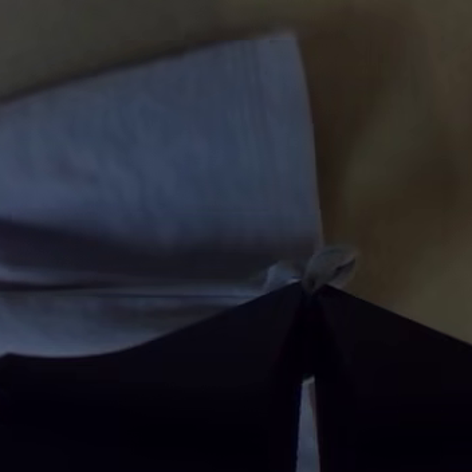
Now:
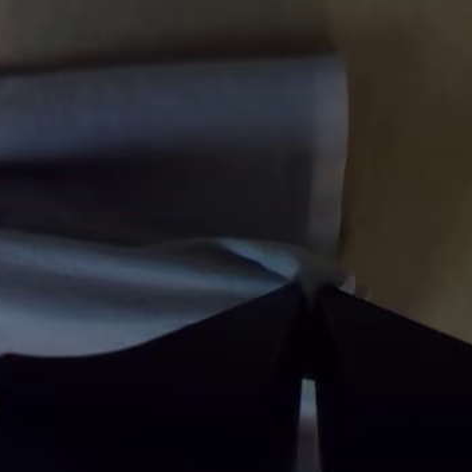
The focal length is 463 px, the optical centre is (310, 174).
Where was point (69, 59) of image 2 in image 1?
[8, 100]
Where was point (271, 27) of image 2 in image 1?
[217, 32]
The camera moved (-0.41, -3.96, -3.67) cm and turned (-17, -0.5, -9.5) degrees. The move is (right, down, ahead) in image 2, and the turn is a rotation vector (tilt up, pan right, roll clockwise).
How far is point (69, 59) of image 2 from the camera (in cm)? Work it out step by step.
Match in image 1: (8, 100)
Lens distortion: too large to triangulate
Depth ≈ 16.4 cm
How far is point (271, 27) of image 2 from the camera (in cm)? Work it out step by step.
Match in image 1: (217, 32)
Lens distortion: too large to triangulate
Depth ≈ 16.5 cm
